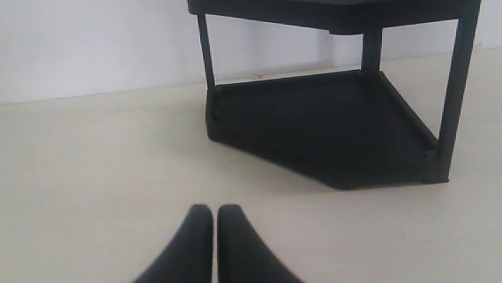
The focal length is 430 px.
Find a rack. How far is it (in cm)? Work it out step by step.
Location: (325, 122)
Endpoints: (205, 68), (468, 68)
Size in pixels = 468 - 205 = 263 px
Actual size ~ 29.3 cm
Distance = focal length * actual size / size in pixels = 430 * 29.3 / 263 = 47.9 cm
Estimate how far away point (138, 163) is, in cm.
52.4
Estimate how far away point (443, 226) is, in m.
0.374
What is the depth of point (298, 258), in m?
0.363
